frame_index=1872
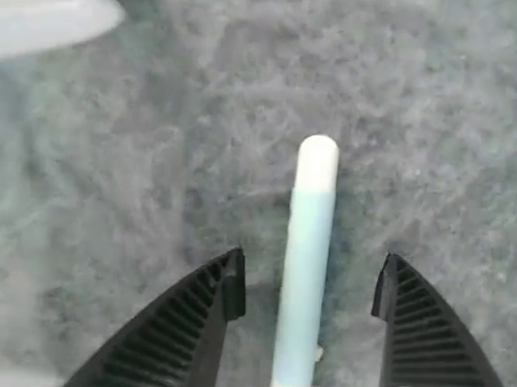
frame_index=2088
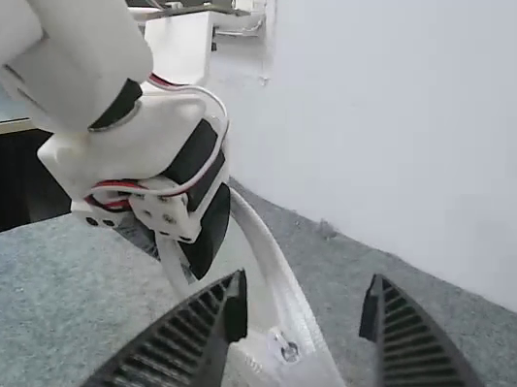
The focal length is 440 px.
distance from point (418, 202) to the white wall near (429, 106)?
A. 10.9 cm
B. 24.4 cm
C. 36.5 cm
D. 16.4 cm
A. 10.9 cm
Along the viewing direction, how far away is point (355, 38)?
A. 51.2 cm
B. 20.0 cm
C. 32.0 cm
A. 51.2 cm
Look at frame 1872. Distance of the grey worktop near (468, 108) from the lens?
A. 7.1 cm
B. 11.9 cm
B. 11.9 cm
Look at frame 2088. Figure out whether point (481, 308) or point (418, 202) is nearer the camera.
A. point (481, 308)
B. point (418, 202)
A. point (481, 308)
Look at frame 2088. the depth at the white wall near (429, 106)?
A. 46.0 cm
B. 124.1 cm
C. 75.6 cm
A. 46.0 cm
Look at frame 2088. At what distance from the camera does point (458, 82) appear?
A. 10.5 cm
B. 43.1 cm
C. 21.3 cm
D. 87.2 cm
B. 43.1 cm
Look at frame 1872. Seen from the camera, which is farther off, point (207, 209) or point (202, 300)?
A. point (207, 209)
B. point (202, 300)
A. point (207, 209)
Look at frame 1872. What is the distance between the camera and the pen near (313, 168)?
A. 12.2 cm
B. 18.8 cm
A. 12.2 cm
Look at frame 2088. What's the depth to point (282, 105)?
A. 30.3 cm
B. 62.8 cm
B. 62.8 cm
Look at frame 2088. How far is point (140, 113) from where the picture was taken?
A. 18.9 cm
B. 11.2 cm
A. 18.9 cm
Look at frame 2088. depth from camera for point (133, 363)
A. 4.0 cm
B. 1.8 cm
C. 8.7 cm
C. 8.7 cm
